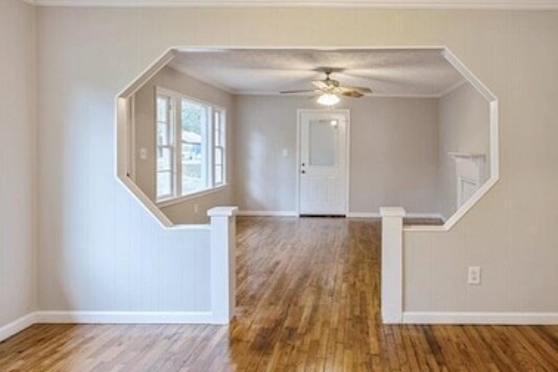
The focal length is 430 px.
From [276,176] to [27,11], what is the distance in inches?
212

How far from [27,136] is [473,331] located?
348 centimetres

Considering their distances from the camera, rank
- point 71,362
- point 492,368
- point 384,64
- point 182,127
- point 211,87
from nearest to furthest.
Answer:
point 492,368, point 71,362, point 384,64, point 182,127, point 211,87

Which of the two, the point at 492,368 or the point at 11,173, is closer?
the point at 492,368

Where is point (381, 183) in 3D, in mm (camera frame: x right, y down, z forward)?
(1963, -41, 7977)

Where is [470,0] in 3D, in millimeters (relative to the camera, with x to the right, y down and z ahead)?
(1381, -1341, 2899)

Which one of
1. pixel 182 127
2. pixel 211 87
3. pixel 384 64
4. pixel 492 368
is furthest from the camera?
pixel 211 87

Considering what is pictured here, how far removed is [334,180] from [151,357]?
18.8 feet

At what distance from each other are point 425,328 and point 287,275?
5.88 feet

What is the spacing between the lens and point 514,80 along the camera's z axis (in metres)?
2.92

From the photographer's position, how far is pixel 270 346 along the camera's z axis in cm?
292

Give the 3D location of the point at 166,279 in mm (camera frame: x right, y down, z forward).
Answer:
(-802, 691, 3445)

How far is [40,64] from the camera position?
3.49 m

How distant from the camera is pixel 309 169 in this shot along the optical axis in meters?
8.24

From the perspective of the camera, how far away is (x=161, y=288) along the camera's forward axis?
11.3 ft

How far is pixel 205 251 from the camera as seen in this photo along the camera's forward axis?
3.37 meters

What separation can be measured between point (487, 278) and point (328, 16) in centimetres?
226

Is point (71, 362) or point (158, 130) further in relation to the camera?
point (158, 130)

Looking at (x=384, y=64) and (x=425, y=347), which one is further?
(x=384, y=64)

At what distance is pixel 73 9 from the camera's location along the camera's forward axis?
11.3 feet

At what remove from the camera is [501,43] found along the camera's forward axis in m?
2.92

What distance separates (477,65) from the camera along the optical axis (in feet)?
9.71

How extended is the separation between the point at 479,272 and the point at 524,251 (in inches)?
14.6
